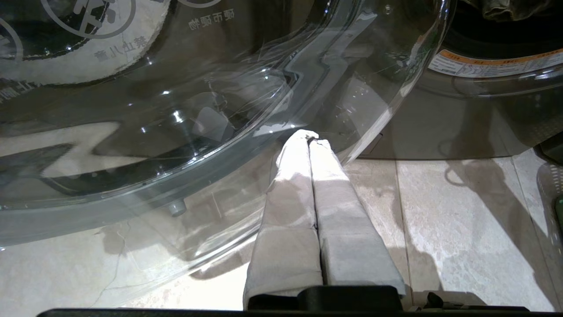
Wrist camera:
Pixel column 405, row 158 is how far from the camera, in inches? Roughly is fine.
The distance from the camera to pixel column 405, row 158 is 30 in.

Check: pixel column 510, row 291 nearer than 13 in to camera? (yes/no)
No.

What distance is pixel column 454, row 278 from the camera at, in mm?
The camera is separated from pixel column 454, row 278 by 649 mm.

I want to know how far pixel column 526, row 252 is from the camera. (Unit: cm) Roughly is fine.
From the lens, pixel column 526, row 252 is about 68 cm away.

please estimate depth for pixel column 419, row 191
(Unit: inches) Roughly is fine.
In camera coordinates, pixel column 419, row 191 has a depth of 29 in.

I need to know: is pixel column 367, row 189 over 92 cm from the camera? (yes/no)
No.

